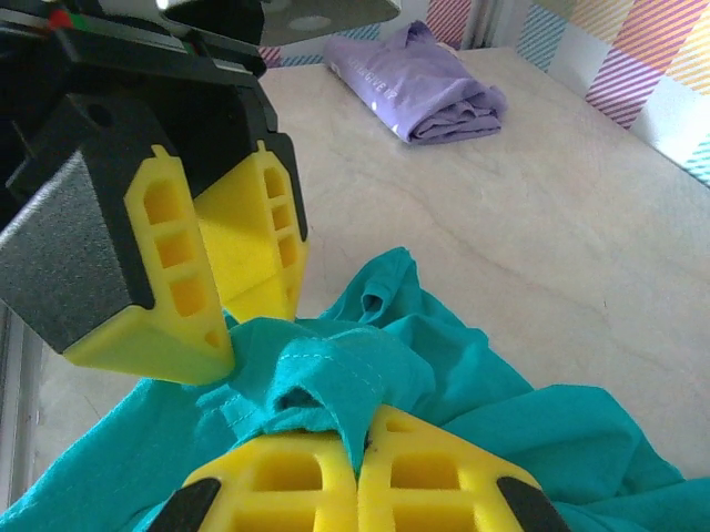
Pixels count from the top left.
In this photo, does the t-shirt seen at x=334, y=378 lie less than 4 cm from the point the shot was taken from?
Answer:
no
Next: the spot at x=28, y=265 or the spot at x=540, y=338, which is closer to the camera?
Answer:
the spot at x=28, y=265
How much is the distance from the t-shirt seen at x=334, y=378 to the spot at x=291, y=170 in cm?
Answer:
10.0 cm
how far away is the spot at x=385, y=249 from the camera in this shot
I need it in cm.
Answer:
40.8 cm
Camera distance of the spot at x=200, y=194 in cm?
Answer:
15.1 cm
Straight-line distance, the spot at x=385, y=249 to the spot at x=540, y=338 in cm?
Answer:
15.3 cm
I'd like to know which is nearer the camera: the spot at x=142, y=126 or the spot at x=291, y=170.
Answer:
the spot at x=142, y=126
